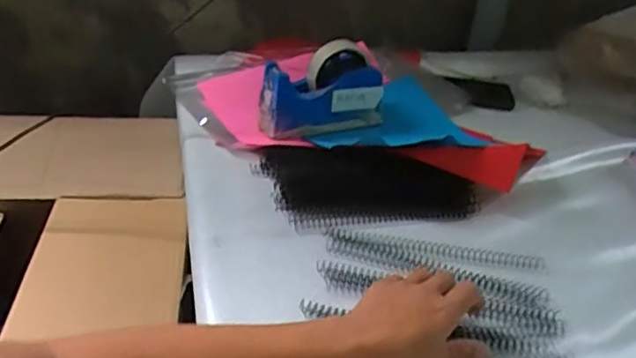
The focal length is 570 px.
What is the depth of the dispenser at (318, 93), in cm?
75.6
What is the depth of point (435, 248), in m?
0.568
